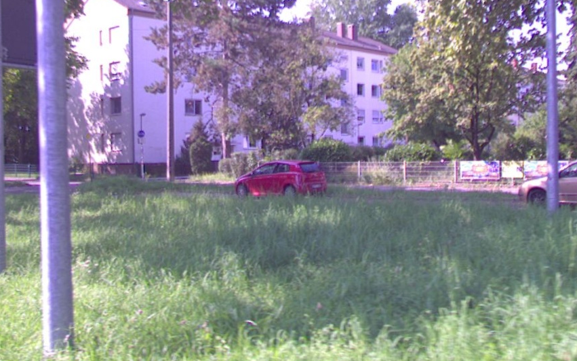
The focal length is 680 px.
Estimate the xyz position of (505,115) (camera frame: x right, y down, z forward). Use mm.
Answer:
(9133, -2682, 27969)

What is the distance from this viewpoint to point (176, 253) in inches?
295

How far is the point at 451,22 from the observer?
81.4 feet

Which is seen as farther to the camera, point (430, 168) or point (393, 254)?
point (430, 168)

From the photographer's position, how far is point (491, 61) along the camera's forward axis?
89.8 ft

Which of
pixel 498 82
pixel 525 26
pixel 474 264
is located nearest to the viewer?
pixel 474 264

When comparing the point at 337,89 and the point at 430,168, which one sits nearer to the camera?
the point at 430,168

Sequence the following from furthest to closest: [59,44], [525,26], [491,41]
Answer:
[525,26], [491,41], [59,44]

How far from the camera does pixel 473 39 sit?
73.6 feet

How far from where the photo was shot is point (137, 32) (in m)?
53.4

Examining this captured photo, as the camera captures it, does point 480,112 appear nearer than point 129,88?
Yes

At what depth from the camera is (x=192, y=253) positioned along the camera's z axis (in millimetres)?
7155

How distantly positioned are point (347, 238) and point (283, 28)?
3706 cm

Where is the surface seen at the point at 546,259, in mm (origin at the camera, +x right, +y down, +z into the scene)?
(2207, 657, 5718)

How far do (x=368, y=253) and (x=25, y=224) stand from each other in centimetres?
777

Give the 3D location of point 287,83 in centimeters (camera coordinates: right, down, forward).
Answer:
(-2, -579, 4144)

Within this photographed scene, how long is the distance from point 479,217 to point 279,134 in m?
27.4

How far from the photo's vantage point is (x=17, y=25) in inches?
303

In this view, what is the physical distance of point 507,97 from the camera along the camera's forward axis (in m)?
26.6

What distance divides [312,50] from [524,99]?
12.6m

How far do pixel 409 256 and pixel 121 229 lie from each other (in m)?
5.80

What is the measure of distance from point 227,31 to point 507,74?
1654 centimetres

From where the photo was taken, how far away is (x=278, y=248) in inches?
262
